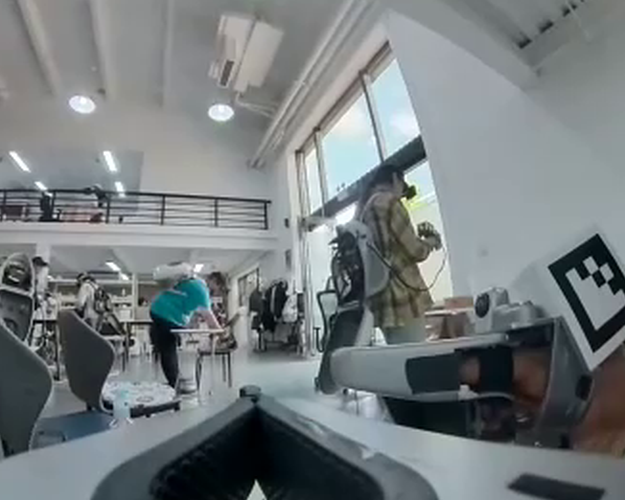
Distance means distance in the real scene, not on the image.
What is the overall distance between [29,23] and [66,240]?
4295mm

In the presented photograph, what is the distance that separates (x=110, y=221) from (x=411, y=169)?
5.898 meters

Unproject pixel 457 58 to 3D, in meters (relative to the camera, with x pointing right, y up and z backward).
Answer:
(1.503, 1.871, -2.543)

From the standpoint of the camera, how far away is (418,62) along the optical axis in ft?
9.789

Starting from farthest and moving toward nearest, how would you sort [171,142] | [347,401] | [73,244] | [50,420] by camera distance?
[171,142]
[73,244]
[347,401]
[50,420]

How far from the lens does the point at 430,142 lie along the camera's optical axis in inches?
116.17

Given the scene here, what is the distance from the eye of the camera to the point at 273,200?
674.9cm

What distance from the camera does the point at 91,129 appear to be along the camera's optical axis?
17.194 ft

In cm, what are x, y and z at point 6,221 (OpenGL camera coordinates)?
(-627.8, 67.5, -396.2)

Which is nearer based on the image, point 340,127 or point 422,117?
point 422,117

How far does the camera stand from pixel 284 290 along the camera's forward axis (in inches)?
222.16

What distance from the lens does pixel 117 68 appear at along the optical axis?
15.042 ft

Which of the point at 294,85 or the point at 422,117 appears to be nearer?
the point at 422,117

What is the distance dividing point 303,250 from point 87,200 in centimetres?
494.2

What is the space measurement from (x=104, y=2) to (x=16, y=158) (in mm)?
4702

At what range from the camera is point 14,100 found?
165.08 inches

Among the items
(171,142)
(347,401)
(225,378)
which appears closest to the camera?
(347,401)

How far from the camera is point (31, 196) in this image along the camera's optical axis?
15.115ft

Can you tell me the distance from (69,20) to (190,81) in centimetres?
273.7

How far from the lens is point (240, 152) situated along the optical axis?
22.509ft

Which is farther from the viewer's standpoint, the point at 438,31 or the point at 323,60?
the point at 323,60

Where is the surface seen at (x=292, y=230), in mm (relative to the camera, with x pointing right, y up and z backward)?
(-389, 383, -5740)

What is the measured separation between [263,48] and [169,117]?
328.2cm
